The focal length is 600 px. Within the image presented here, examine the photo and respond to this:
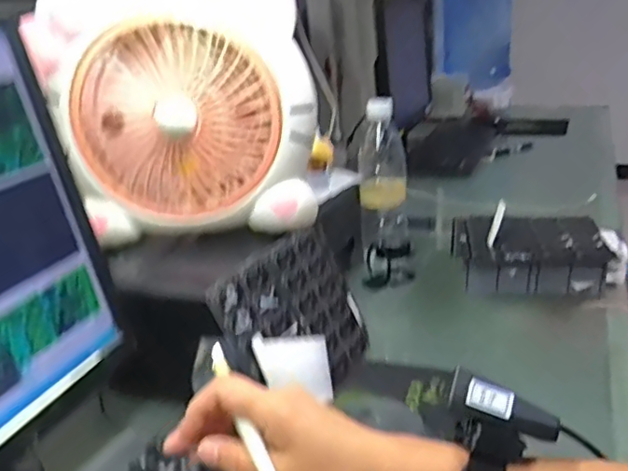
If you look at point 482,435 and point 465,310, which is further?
point 465,310

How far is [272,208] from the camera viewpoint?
616mm

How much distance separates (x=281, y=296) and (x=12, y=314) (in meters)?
0.22

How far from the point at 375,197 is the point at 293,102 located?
0.874 feet

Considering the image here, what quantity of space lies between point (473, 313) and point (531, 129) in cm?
107.4

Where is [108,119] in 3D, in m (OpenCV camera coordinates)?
(-0.196, -0.111, 0.585)

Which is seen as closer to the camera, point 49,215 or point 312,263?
point 49,215

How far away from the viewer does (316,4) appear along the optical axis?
1.88 metres

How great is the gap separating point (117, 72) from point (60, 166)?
0.576 feet

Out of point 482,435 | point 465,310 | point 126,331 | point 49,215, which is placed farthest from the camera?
point 465,310

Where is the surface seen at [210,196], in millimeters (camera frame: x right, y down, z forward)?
(-104, -40, 610)

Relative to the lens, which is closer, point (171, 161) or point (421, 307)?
point (171, 161)

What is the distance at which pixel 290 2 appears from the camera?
0.57m

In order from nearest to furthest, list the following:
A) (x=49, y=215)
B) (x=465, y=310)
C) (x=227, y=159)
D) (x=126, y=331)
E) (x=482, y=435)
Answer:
(x=482, y=435) < (x=49, y=215) < (x=126, y=331) < (x=227, y=159) < (x=465, y=310)

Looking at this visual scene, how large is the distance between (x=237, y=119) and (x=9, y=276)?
25.8 cm

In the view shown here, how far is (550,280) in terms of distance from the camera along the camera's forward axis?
716 millimetres

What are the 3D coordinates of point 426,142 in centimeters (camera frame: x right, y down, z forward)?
(27.4, -22.6, 143.3)

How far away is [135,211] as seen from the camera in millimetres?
603

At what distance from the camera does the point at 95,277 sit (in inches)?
20.14

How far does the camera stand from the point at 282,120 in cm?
58.4

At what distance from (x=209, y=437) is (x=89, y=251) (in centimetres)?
20.8

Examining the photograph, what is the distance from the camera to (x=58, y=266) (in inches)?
18.91

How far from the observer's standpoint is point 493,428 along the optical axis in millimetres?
363
